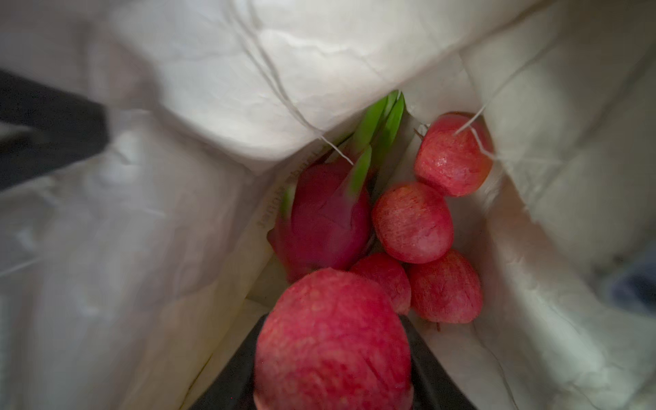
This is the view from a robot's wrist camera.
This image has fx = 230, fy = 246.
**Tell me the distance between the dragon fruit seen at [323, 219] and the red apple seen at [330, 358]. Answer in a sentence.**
From the dragon fruit seen at [323, 219] to the red apple seen at [330, 358] it is 11.9 cm.

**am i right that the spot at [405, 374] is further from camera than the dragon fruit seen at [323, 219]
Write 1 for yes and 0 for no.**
0

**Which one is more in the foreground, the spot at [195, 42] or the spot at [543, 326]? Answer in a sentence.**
In this photo, of the spot at [195, 42] and the spot at [543, 326], the one closer to the camera is the spot at [195, 42].

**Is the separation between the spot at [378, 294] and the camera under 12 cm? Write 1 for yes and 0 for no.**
1

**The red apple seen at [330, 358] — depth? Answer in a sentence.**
In this image, the depth of the red apple seen at [330, 358] is roughly 6.4 cm.

